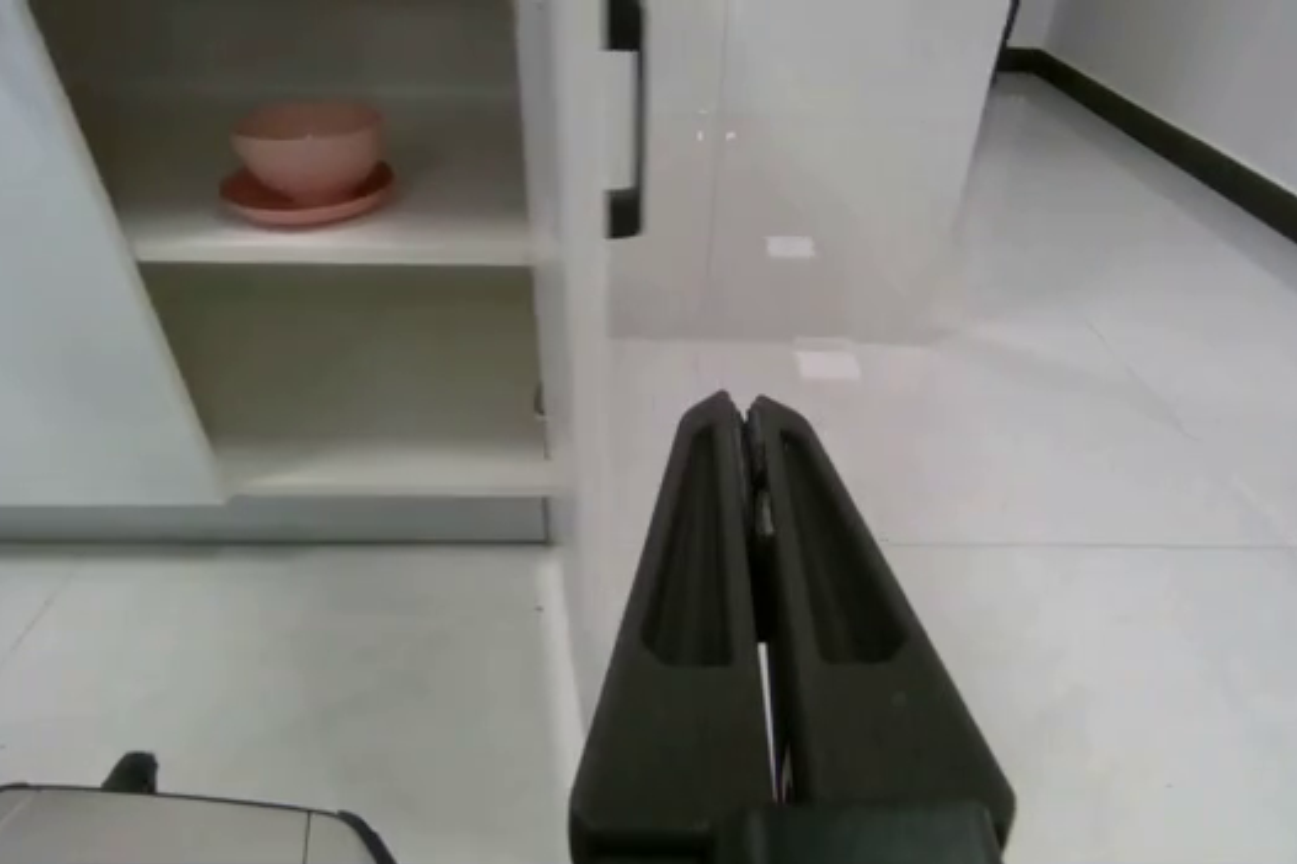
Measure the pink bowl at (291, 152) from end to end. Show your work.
True span: about 12.8 cm
Edges: (237, 152), (380, 152)
Apparent span = 380 - 237 = 143 px
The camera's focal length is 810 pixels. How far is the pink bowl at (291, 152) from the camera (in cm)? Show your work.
Distance from the camera = focal length * true span / apparent span = 810 * 12.8 / 143 = 72.5 cm
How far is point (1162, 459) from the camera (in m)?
1.193
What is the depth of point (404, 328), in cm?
111.0
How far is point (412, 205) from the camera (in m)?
0.807
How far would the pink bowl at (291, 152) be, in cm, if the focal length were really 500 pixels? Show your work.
Distance from the camera = focal length * true span / apparent span = 500 * 12.8 / 143 = 44.8 cm
